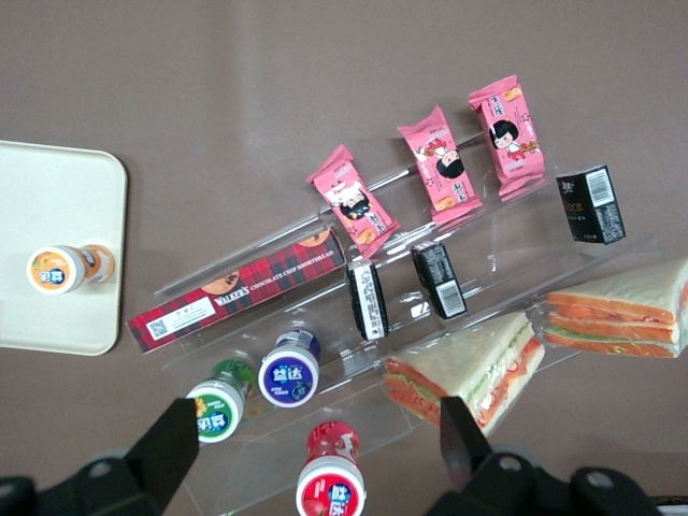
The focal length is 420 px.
**Would you agree or disagree with calling it a mistake to say the sandwich is left of the gripper from the camera's view?**
Agree.

**If air were blown at the sandwich from the photo's middle outward, which way would the sandwich be pushed, left or right?**
Right.

**If the screen darkens row by row starting at the top, which of the red-capped bottle at x=331, y=484 or the sandwich goes dark first?**
The sandwich.

